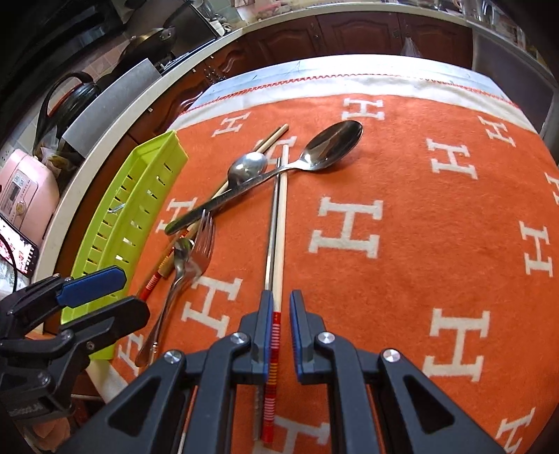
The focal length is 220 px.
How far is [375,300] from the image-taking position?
11.3 centimetres

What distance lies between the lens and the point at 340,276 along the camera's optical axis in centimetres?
12.7

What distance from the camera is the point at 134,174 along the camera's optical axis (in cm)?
27.3

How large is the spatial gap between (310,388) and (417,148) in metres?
0.200

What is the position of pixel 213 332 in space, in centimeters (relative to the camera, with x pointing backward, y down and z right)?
(-13.8, 6.6, -4.8)

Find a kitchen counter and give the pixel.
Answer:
[104,139]

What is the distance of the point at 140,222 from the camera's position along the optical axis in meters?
0.203

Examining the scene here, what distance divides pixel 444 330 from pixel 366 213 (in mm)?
94

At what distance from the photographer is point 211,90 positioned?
1.317 feet

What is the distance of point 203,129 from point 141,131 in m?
0.266

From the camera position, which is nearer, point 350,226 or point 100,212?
point 350,226

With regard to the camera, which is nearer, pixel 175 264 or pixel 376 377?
pixel 376 377

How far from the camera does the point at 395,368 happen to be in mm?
58

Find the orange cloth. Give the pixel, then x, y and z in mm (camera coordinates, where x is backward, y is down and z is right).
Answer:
[402, 217], at (-128, -16, 83)

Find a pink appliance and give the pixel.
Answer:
[24, 188]

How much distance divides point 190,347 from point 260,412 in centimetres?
7.1

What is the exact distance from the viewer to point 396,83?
19.6 cm

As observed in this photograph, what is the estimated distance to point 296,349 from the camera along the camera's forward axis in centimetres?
7.7

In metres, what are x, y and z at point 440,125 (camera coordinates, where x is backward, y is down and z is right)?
(-0.147, -0.116, 0.162)

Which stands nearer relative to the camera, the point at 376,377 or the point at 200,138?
the point at 376,377
